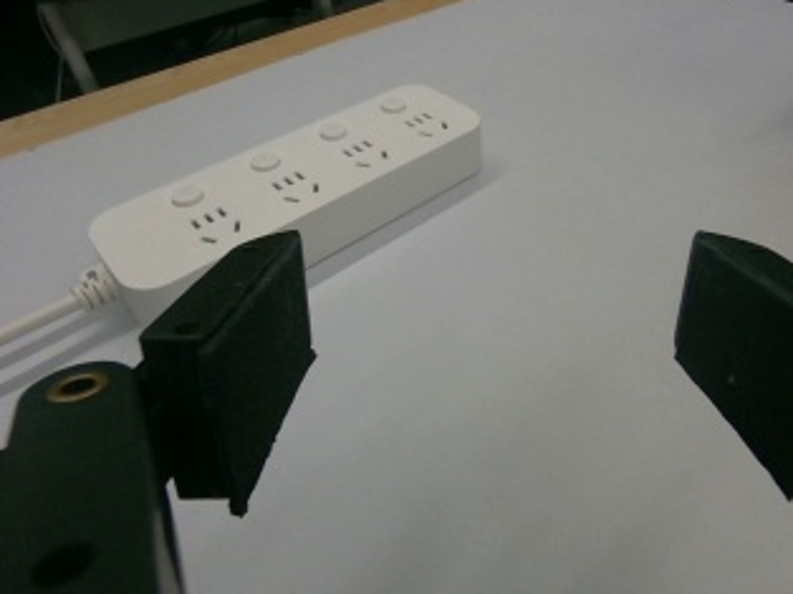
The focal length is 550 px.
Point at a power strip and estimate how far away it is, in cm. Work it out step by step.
Pixel: (296, 188)
Edge pixels: (73, 294), (478, 123)
Size in the image = √((478 - 73)² + (294 - 123)²) = 440 px
True size ≈ 21.5 cm
Distance from the camera = focal length · true size / size in the image = 550 · 21.5 / 440 = 26.9 cm
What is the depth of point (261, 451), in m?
0.09
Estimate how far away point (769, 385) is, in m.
0.09
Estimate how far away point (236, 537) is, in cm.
18.5
